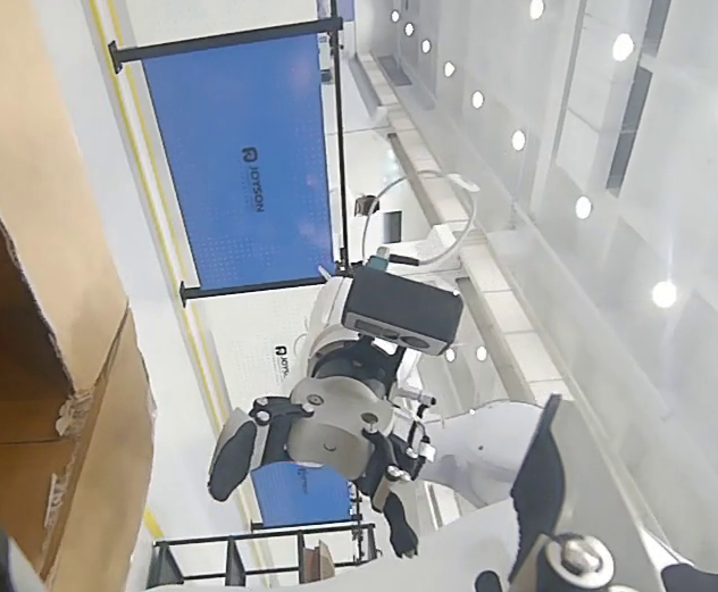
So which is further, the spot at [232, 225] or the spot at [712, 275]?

the spot at [712, 275]

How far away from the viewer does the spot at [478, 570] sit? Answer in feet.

approximately 1.6 feet

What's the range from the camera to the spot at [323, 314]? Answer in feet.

approximately 1.5 feet

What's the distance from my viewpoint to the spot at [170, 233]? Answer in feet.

approximately 11.1 feet

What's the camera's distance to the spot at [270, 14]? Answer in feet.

approximately 9.1 feet

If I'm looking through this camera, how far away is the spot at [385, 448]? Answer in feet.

approximately 1.1 feet

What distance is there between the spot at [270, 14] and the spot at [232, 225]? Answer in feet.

approximately 3.8 feet

